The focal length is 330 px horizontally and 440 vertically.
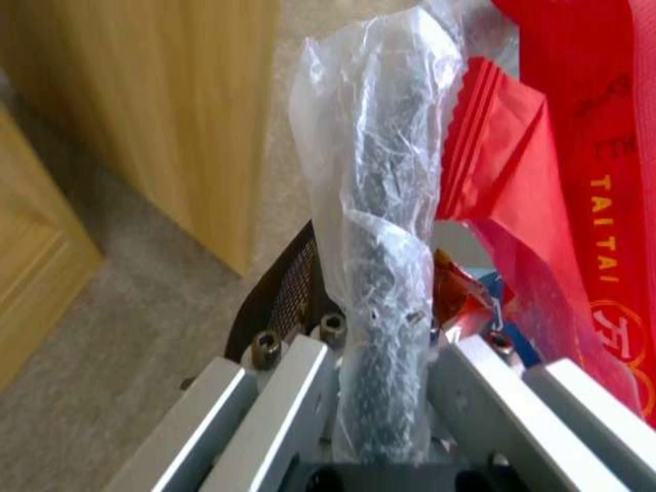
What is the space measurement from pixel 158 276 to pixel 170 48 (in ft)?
0.892

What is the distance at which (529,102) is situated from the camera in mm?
116

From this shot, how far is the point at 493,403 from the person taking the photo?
7.3 centimetres

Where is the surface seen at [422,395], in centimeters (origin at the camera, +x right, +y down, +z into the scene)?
(2.7, 3.1, 9.3)

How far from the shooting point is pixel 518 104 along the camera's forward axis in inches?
4.57

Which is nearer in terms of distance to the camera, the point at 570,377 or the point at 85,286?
the point at 570,377

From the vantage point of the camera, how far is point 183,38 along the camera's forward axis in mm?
238

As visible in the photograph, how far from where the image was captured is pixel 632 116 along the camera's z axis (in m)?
0.105

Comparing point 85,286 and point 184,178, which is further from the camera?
point 85,286

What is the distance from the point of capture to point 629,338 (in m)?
0.116

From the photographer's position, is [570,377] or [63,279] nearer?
[570,377]

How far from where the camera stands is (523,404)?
0.232 ft

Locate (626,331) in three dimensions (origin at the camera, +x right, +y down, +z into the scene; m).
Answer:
(0.106, 0.022, 0.116)

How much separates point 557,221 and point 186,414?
13.3 cm

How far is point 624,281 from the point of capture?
11.4cm

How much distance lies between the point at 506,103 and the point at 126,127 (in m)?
0.388

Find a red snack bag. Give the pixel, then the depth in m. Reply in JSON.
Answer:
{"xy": [546, 171], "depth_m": 0.120}

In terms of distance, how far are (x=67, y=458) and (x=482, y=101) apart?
0.473 m
